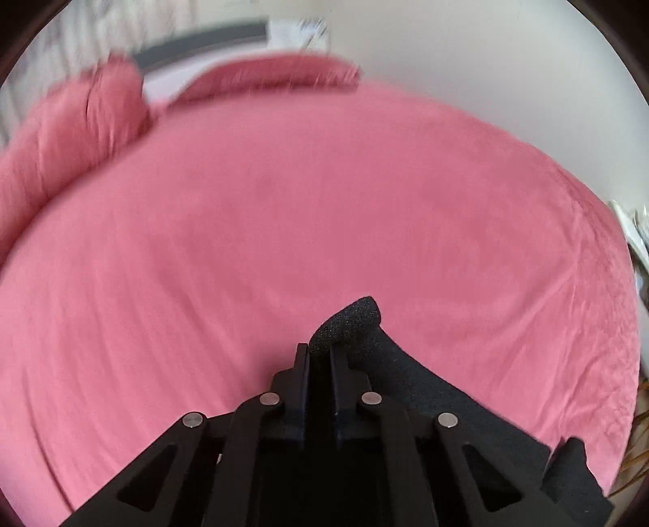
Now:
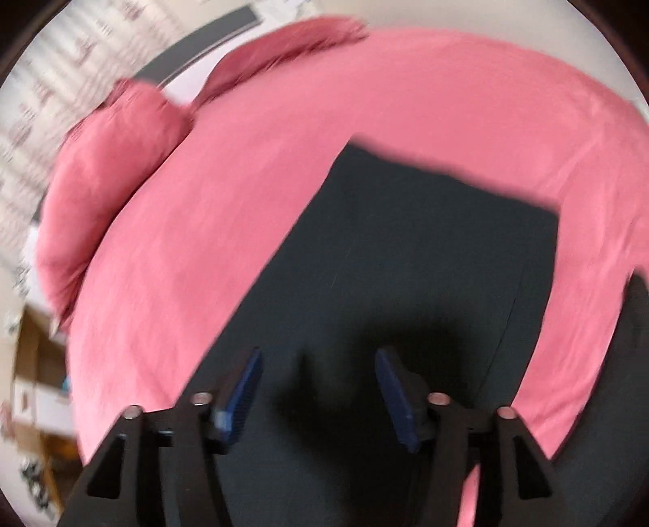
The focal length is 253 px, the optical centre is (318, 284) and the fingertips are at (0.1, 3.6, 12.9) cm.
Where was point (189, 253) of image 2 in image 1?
[84, 306]
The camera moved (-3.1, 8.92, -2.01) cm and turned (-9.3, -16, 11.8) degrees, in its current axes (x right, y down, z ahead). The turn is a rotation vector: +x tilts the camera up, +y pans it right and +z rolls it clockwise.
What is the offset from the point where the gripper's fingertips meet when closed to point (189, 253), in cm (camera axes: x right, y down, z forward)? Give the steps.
Same point in image 1: (84, 306)
Lens distortion: too large to triangulate
Estimated depth ~ 30.0 cm
Right of the camera ~ -17.0 cm
Down from the camera ~ -4.0 cm
From the fingertips = (right, down, depth) - fingertips = (-17.0, -4.0, 30.0) - (0.1, 3.6, 12.9) = (-17.1, -7.6, 17.1) cm
Is that point where the fingertips would close? no
